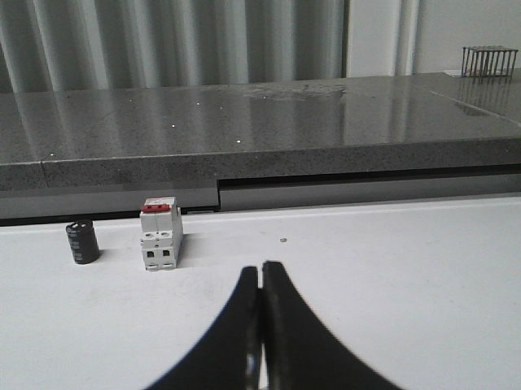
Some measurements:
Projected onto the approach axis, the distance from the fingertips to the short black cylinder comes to 0.32 meters.
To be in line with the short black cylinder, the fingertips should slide 0.21 meters to the left.
